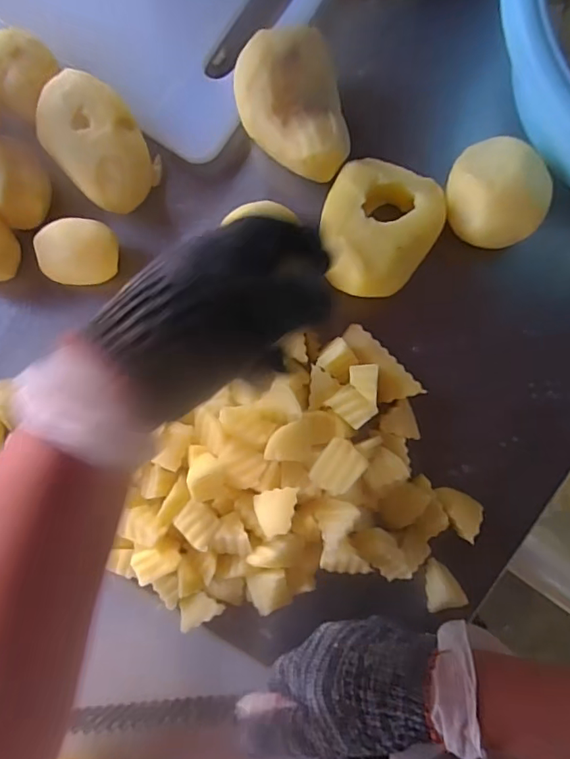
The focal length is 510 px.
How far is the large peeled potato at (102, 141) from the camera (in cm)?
38.0
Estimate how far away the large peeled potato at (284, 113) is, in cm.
36.8
